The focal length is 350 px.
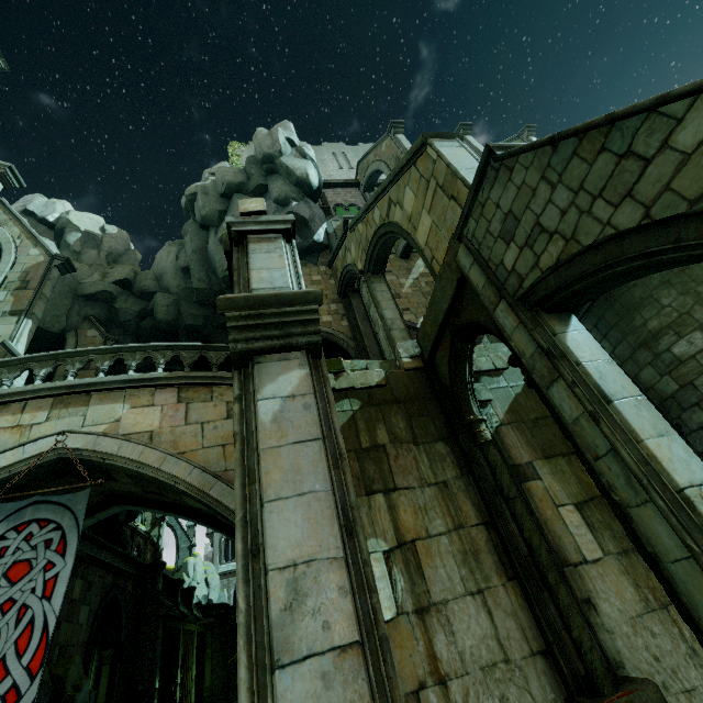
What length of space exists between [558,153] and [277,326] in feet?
13.0

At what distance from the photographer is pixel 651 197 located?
129 inches

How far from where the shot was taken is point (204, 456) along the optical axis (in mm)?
7703

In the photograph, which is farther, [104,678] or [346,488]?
[104,678]

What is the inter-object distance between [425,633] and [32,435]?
874 centimetres

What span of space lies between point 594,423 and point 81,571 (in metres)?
20.8

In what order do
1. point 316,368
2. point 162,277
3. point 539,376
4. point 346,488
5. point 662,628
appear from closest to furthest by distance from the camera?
point 346,488
point 316,368
point 539,376
point 662,628
point 162,277

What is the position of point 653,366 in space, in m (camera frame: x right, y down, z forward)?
(6.61, 0.32, 7.70)

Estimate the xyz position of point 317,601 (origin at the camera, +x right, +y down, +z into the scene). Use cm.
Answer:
(-20, 148, 208)

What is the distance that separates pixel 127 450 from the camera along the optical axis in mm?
7504

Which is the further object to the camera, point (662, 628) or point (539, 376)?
point (662, 628)

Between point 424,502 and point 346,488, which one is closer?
point 346,488

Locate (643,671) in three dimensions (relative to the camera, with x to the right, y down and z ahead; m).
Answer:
(4.42, 4.85, 5.33)

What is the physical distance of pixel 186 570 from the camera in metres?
42.8

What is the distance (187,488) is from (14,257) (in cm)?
1716

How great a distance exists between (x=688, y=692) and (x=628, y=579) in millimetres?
1429

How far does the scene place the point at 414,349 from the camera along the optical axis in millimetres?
8922

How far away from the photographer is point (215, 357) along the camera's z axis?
9.73m

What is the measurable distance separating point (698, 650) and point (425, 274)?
17196mm

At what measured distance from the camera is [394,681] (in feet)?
6.61

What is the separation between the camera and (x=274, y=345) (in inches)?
125

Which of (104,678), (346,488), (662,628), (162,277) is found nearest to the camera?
(346,488)

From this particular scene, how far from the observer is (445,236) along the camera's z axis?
23.0ft
